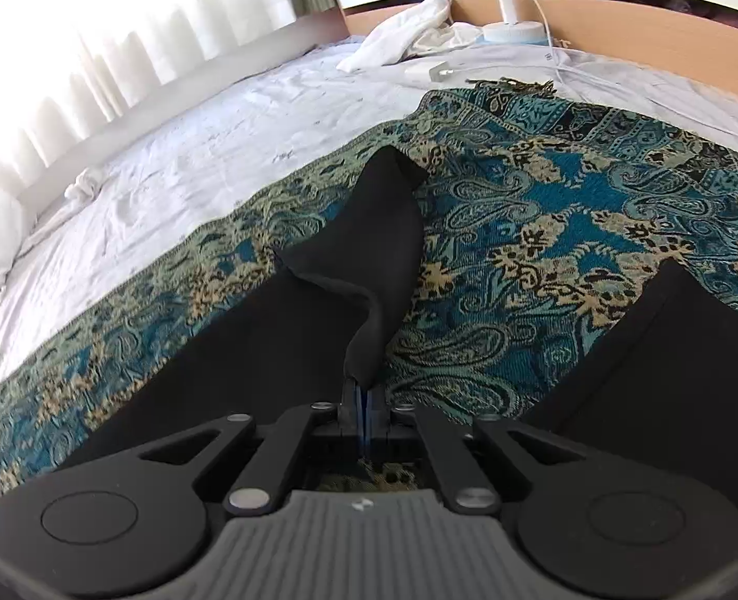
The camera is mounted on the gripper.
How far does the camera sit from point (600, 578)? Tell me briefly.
From where the picture was taken, point (600, 578) is about 0.034 m away.

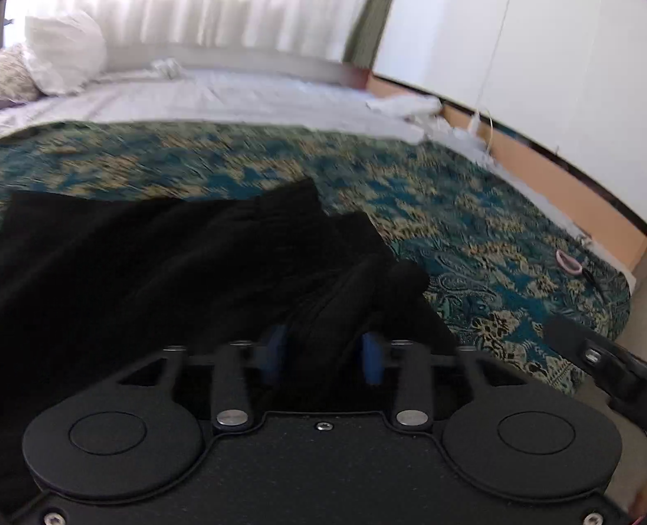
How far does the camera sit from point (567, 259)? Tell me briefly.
From where the picture was taken, point (567, 259) is about 0.370 m away.

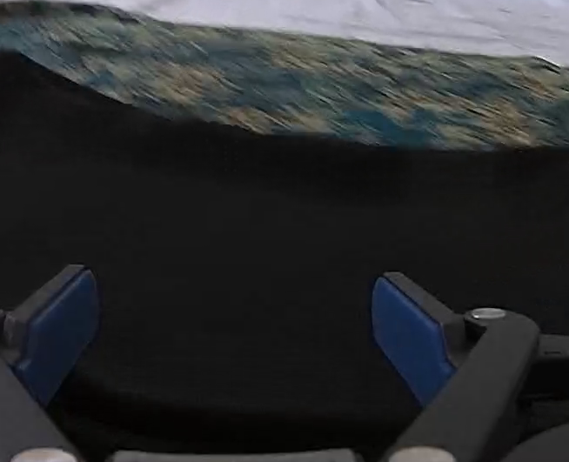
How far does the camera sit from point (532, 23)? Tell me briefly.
From where the picture was taken, point (532, 23) is about 0.911 m away.

